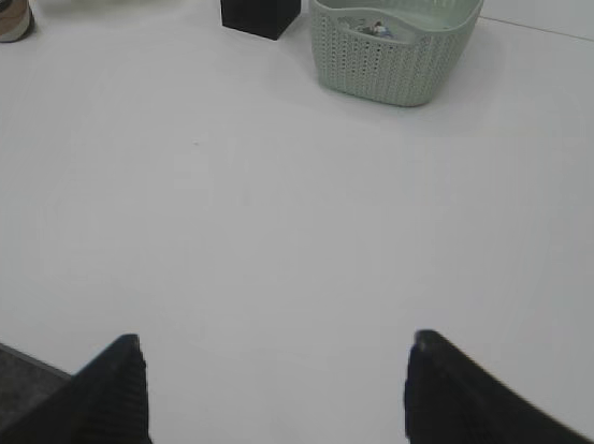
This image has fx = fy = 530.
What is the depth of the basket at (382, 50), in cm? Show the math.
True size ≈ 13.7 cm
Opposite edges: (314, 53), (461, 53)
Size in the image = 461 - 314 = 147 px
Depth = focal length * true size / size in the image = 530 * 13.7 / 147 = 49.4 cm
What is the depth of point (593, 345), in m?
0.366
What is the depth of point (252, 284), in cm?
39.7
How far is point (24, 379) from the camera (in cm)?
115.0
